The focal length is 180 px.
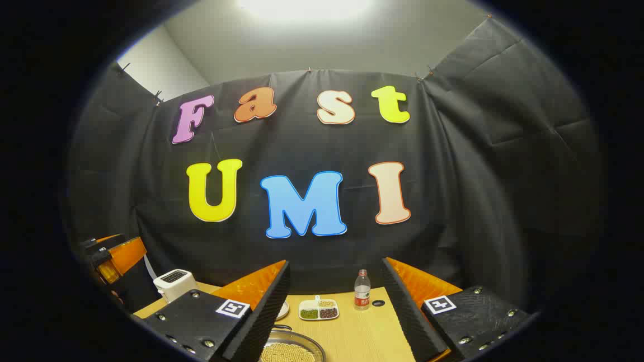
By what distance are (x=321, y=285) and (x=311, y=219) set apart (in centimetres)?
36.6

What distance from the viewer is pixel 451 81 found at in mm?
683

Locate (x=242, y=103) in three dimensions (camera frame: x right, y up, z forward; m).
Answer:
(-0.405, 0.443, 0.766)

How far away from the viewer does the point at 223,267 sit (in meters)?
0.66

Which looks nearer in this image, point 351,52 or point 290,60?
point 351,52

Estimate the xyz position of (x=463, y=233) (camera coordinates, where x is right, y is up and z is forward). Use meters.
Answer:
(0.677, -0.278, 0.629)

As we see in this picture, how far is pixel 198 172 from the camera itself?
2.242 feet

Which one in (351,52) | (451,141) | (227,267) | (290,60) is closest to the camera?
(227,267)

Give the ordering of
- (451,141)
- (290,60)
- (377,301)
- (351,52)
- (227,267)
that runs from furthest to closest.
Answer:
(290,60) → (351,52) → (451,141) → (227,267) → (377,301)

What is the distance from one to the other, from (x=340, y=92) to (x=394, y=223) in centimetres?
80.3

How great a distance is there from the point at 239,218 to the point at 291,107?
0.64 meters

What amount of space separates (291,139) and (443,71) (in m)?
1.05

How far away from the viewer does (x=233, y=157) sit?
729 millimetres

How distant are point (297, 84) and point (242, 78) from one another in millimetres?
329

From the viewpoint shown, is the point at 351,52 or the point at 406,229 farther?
the point at 351,52

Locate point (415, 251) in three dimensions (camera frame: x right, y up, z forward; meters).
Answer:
(0.464, -0.395, 0.739)

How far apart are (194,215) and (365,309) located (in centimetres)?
87.4

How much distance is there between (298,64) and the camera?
133.6 cm

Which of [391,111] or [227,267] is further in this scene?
[391,111]

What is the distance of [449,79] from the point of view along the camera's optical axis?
69.7cm

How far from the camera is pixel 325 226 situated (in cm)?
74.5

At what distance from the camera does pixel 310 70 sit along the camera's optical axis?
34.29 inches

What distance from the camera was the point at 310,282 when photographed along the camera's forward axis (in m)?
0.70
